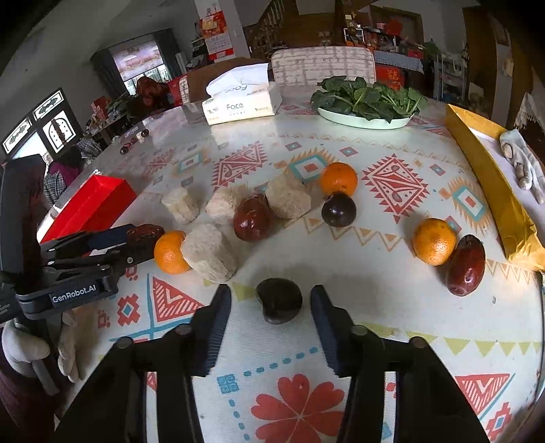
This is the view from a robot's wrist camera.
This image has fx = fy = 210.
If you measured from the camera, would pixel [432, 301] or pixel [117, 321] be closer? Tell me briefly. That would be pixel [432, 301].
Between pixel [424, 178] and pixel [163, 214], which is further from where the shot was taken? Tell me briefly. The farther one is pixel [163, 214].
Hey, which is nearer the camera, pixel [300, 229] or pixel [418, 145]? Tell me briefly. pixel [300, 229]
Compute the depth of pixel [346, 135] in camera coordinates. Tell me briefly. Maybe 24.5 cm.
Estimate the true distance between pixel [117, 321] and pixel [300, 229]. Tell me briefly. I get 18.3 cm.
